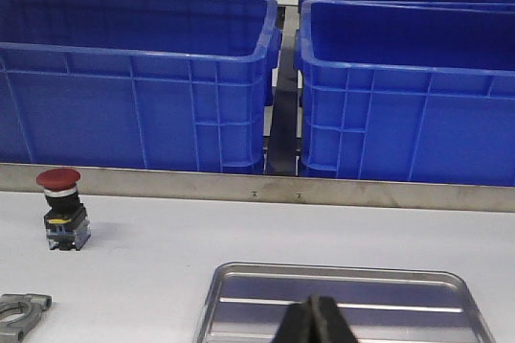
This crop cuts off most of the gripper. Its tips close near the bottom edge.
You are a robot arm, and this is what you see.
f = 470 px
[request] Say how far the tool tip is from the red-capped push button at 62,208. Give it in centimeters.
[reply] 40.1 cm.
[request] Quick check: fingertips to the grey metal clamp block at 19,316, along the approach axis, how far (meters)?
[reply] 0.227 m.
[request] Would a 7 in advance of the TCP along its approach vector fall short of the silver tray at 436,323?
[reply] Yes.
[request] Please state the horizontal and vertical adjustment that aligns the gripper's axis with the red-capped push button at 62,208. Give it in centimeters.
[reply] 22.8 cm left / 8.5 cm down.
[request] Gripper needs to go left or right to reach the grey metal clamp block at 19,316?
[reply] Left.
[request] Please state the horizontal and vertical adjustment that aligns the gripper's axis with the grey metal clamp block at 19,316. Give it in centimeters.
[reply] 22.9 cm left / 14.2 cm down.
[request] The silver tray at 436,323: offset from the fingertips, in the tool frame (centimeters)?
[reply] 10.6 cm right / 15.3 cm down / 22.8 cm forward.
